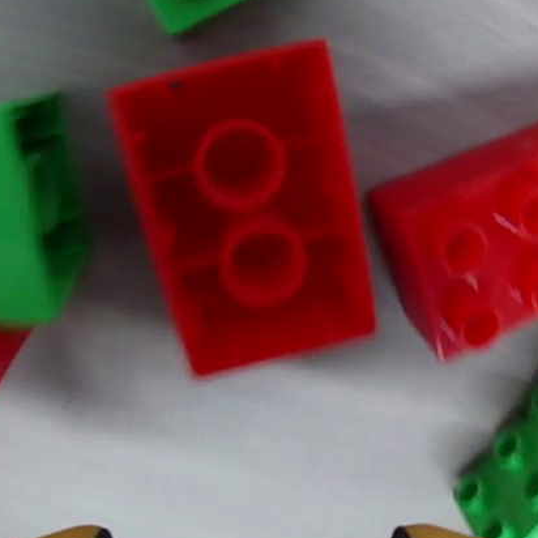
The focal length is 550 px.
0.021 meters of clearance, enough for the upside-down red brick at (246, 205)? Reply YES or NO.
NO.
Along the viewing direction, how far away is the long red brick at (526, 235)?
Around 0.086 meters.
